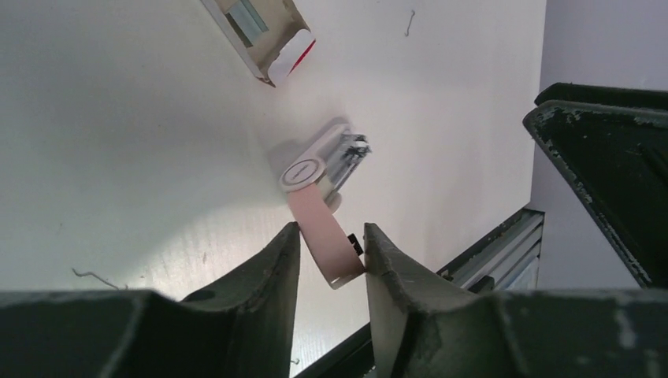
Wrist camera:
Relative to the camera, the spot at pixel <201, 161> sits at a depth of 6 inches.
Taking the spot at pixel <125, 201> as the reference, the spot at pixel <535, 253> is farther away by 16 inches.
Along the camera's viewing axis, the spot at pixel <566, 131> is 5 inches out.
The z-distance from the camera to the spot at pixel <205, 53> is 6 inches.
